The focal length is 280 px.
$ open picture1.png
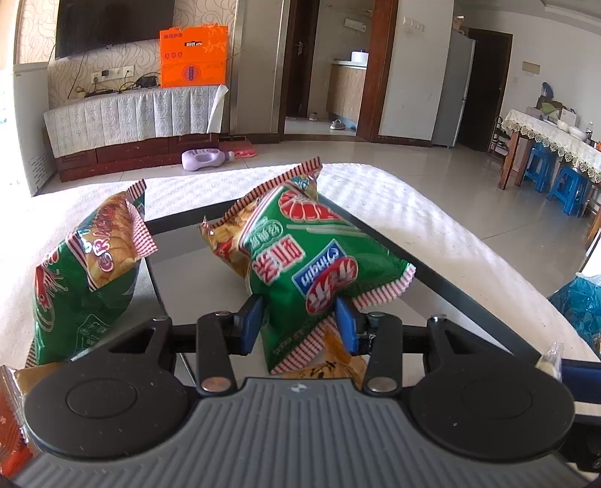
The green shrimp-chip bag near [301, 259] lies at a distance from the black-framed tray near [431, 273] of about 0.11 m.
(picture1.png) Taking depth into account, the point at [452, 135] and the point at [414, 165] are 1.42 m apart.
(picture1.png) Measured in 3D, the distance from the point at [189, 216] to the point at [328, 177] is 0.25 m.
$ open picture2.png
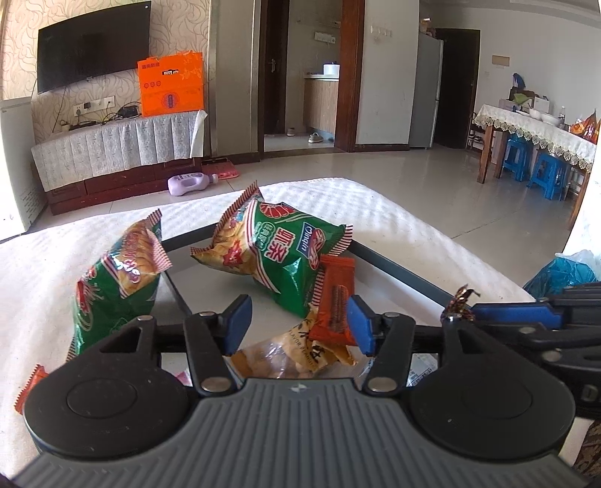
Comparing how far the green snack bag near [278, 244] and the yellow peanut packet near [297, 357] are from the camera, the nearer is the yellow peanut packet.
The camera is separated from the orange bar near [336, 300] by 0.19 m.
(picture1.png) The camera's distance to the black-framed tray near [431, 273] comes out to 0.19 m.
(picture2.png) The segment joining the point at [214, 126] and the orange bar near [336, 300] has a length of 2.17 m.
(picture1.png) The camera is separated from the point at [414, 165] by 2.21 m.
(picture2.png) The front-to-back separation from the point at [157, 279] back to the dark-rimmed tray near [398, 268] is 0.07 m.
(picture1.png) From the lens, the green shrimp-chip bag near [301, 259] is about 0.14 m away.
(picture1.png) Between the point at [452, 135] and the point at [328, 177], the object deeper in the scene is the point at [452, 135].
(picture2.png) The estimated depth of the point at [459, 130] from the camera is 3.69 m.
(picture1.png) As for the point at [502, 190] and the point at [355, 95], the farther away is the point at [355, 95].
